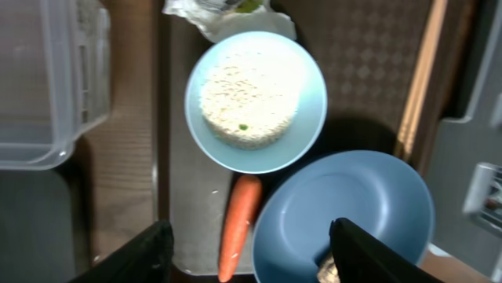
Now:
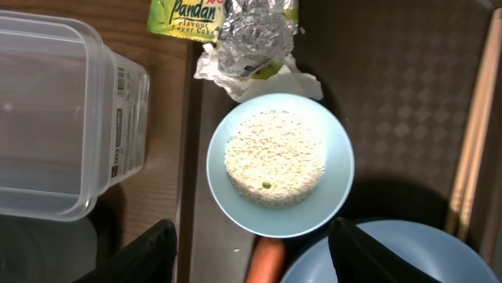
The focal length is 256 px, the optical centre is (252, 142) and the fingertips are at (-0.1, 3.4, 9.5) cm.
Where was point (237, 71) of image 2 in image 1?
[217, 4]
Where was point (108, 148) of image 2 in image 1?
[76, 91]
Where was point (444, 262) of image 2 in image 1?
[390, 183]
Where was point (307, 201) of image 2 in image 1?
[280, 141]
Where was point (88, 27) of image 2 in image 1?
out of view
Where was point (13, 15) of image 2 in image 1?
out of view
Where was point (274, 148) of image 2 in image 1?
[250, 89]
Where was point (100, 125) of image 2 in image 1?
[67, 61]
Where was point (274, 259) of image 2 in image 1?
[253, 195]
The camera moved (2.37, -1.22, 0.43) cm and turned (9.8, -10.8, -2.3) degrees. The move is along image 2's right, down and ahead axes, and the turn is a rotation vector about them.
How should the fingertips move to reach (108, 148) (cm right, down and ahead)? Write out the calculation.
Match in image 1: (76, 91)
Lens distortion: small
Without the rotation = (76, 91) rotated by (-9.8, 10.8, 2.3) degrees = (143, 133)
Shift in x = 143 - 108 = 35 px
Pixels from centre = 143 - 252 = -109 px
Depth = (focal length · move right - pixels from centre · move ahead) / shift = (256 · 2.37 - (-109) · 0.43) / 35 = (606.72 - (-46.87)) / 35 = 653.59 / 35 = 18.7 cm
Right of the camera ≈ -10.7 cm
Down from the camera ≈ 0.5 cm
Offset = (right, down, depth) - fingertips = (-10.7, 0.5, 18.7) - (-0.1, 3.4, 9.5) = (-10.6, -2.9, 9.2) cm
Between the fingers? no
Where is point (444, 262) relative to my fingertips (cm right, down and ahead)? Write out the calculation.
Match in image 1: (390, 183)
Lens distortion: small
Without the rotation = (390, 183) rotated by (-9.8, 10.8, 2.3) degrees = (467, 247)
Shift in x = 467 - 444 = 23 px
Pixels from centre = 467 - 252 = 215 px
Depth = (focal length · move right - pixels from centre · move ahead) / shift = (256 · 2.37 - 215 · 0.43) / 23 = (606.72 - 92.45) / 23 = 514.27 / 23 = 22.4 cm
Right of the camera ≈ 17.1 cm
Down from the camera ≈ 10.7 cm
Offset = (right, down, depth) - fingertips = (17.1, 10.7, 22.4) - (-0.1, 3.4, 9.5) = (17.2, 7.3, 12.9) cm
Between the fingers? no
